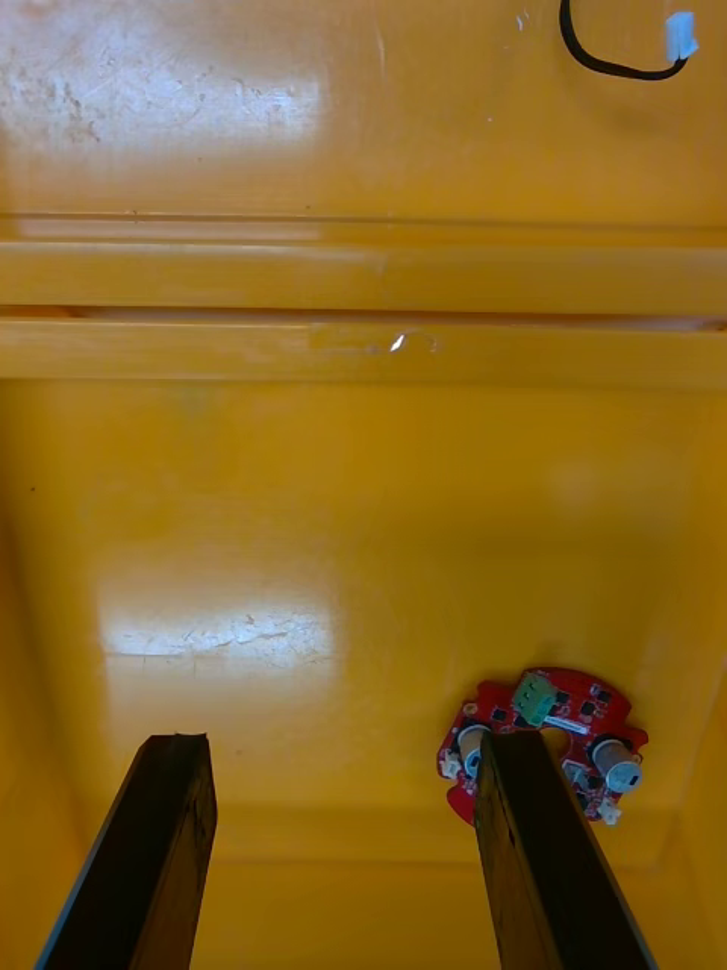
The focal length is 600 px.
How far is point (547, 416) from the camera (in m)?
0.22
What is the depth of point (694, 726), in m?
0.27
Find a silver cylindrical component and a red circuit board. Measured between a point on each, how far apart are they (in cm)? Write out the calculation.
Silver cylindrical component: pixel (620, 769), depth ≈ 25.0 cm
Red circuit board: pixel (586, 713), depth ≈ 25.7 cm
Difference in the image plane ≈ 2.4 cm
Depth difference = 25.7 − 25.0 = 0.7 cm
Distance = √(difference in the image plane² + depth difference²) = √(2.4² + 0.7²) = 2.5 cm
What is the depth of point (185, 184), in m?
0.19
